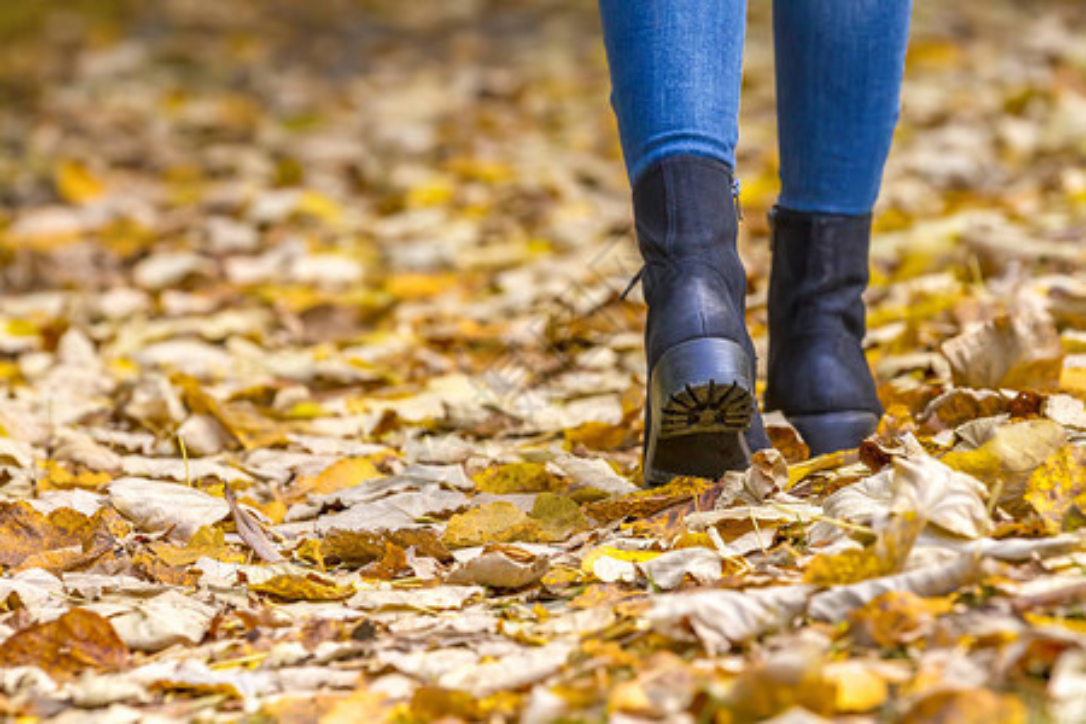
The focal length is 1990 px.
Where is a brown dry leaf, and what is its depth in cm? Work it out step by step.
Pixel: (896, 582)
Edges: (809, 609), (978, 565)
Size in the image = √((978 − 809)² + (609 − 565)²) = 175 px
True size ≈ 8.0 cm
Distance from the camera = focal length × true size ÷ size in the image = 1990 × 8.0 ÷ 175 = 91.0 cm
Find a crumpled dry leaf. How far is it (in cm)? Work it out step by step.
Pixel: (727, 614)
Edges: (650, 621), (804, 606)
Size in the image = √((804 − 650)² + (621 − 606)²) = 155 px
True size ≈ 7.0 cm
Distance from the camera = focal length × true size ÷ size in the image = 1990 × 7.0 ÷ 155 = 89.9 cm
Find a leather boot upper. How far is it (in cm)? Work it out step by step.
Pixel: (819, 314)
Edges: (819, 215), (819, 411)
Size in the image = 411 − 215 = 196 px
True size ≈ 11.9 cm
Distance from the camera = focal length × true size ÷ size in the image = 1990 × 11.9 ÷ 196 = 120.8 cm
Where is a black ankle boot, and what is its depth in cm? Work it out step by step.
Pixel: (693, 324)
Edges: (684, 155), (703, 476)
Size in the image = √((703 − 684)² + (476 − 155)²) = 322 px
True size ≈ 17.4 cm
Distance from the camera = focal length × true size ÷ size in the image = 1990 × 17.4 ÷ 322 = 107.5 cm
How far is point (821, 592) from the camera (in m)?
0.922
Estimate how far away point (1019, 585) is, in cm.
91.1
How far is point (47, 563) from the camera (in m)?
1.068
